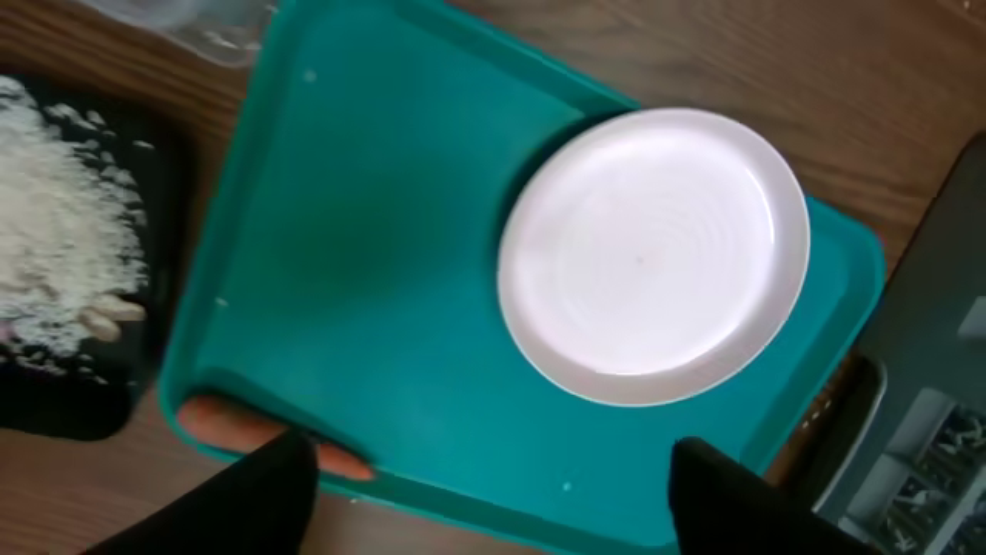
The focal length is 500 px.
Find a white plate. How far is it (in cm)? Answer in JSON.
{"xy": [655, 244], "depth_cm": 31.6}
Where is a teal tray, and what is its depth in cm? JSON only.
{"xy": [409, 113], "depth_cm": 27.9}
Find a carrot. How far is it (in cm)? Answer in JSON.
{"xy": [224, 424], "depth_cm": 30.0}
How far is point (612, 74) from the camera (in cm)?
28.8
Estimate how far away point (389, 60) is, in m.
0.270
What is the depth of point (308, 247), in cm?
29.6
